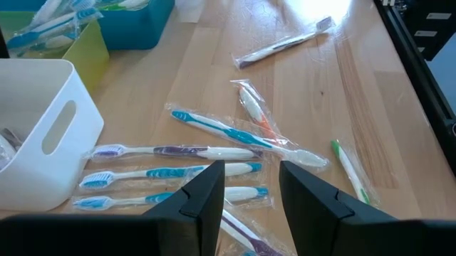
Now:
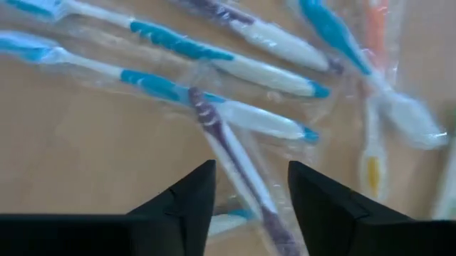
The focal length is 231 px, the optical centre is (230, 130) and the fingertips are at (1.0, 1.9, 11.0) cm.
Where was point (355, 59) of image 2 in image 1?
[264, 144]
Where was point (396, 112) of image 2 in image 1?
[298, 159]
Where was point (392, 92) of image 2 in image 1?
[290, 151]
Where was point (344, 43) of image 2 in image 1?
[254, 140]
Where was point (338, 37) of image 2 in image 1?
[250, 139]
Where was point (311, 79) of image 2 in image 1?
[248, 162]
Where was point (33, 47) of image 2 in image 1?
[96, 201]
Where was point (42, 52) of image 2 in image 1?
[100, 204]
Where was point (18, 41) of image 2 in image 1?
[88, 202]
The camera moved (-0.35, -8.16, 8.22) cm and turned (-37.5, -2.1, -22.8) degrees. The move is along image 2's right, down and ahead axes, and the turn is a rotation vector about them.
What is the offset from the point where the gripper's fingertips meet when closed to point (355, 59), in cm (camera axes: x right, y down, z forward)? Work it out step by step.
Match in image 1: (264, 144)
Lens distortion: small
Corrected for the turn = (264, 144) rotated by (37.5, 2.1, 22.8) degrees = (304, -3)
Parallax in y = -3 - 59 = -62 px
Pixels from centre = -3 - 130 = -133 px
Depth = (focal length * move down - pixels from centre * move ahead) / parallax = (231 * (-8.16) - (-133) * 8.22) / (-62) = (-1884.96 - (-1093.26)) / (-62) = -791.7 / (-62) = 12.8 cm
Right of the camera = (x - centre x) * depth / focal length = (355 - 230) * 12.8 / 231 = 6.9 cm
Down from the camera = (y - centre y) * depth / focal length = (59 - 130) * 12.8 / 231 = -3.9 cm
Offset = (right, down, depth) - fingertips = (6.9, -3.9, 12.8) - (1.0, 1.9, 11.0) = (5.9, -5.8, 1.8) cm
Would closing now pinch that exact spot? no
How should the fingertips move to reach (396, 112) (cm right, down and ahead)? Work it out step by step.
Match in image 1: (298, 159)
Lens distortion: small
Corrected for the turn = (298, 159) rotated by (37.5, 2.1, 22.8) degrees = (329, 31)
Parallax in y = 31 - 112 = -81 px
Pixels from centre = 31 - 130 = -99 px
Depth = (focal length * move down - pixels from centre * move ahead) / parallax = (231 * (-8.16) - (-99) * 8.22) / (-81) = (-1884.96 - (-813.78)) / (-81) = -1071.18 / (-81) = 13.2 cm
Right of the camera = (x - centre x) * depth / focal length = (396 - 230) * 13.2 / 231 = 9.5 cm
Down from the camera = (y - centre y) * depth / focal length = (112 - 130) * 13.2 / 231 = -1.0 cm
Offset = (right, down, depth) - fingertips = (9.5, -1.0, 13.2) - (1.0, 1.9, 11.0) = (8.5, -2.9, 2.2) cm
Would closing now pinch that exact spot? no
